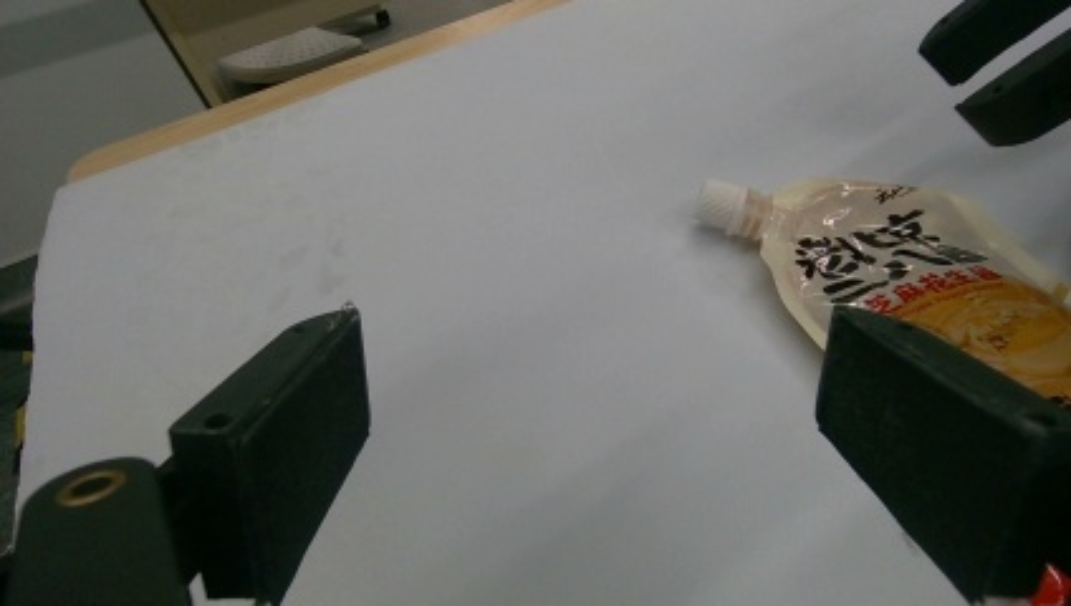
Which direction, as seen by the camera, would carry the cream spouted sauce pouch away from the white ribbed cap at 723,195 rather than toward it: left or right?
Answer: right
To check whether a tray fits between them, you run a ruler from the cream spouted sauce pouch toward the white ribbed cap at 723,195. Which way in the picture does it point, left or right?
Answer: left
